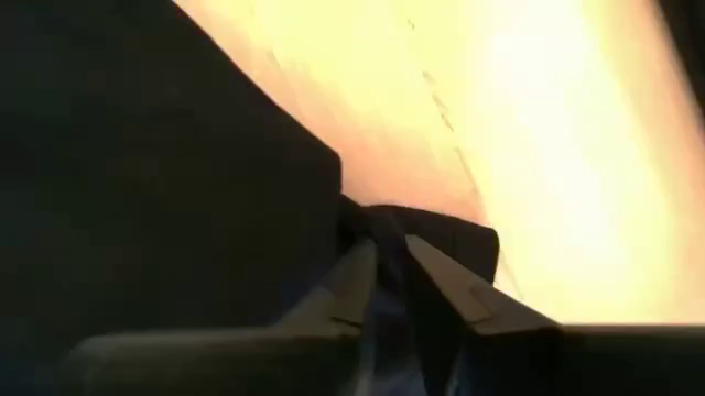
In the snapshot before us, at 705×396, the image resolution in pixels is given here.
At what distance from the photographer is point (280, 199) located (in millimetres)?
125

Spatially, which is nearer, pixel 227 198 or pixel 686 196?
pixel 227 198

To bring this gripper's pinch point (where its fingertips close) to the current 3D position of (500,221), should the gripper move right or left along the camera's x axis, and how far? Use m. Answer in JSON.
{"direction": "right", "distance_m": 0.049}

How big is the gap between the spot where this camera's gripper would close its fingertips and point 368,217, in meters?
0.020

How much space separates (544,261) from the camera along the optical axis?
0.147 metres

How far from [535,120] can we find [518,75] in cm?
1.9

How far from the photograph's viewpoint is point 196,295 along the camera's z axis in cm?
12.0

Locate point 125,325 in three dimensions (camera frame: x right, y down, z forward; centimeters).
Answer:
(-7.4, 4.1, 11.5)

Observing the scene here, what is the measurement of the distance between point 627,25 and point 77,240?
22.0 centimetres

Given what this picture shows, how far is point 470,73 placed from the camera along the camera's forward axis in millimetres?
139

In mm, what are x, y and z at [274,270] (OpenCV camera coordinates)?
(-27, 25, 125)

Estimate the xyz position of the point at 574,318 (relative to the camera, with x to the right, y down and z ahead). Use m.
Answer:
(0.094, 0.051, 0.150)

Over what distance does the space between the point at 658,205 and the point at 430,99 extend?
4.32 inches

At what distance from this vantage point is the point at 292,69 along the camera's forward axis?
13.2 centimetres

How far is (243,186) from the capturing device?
123mm

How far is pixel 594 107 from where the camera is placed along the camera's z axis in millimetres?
146

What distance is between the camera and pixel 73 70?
111mm

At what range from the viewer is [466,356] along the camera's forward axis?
61 mm

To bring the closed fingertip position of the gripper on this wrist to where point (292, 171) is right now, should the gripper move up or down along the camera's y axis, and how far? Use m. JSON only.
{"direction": "up", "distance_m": 0.028}

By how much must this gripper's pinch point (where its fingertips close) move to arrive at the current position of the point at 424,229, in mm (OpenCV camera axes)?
(15, -8, 18)

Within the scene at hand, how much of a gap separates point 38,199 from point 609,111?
0.210 m

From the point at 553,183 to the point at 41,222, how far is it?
0.183 metres

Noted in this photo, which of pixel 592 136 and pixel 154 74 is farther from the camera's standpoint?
pixel 592 136

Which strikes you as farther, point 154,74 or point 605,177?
point 605,177

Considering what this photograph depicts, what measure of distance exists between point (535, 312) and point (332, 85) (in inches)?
4.06
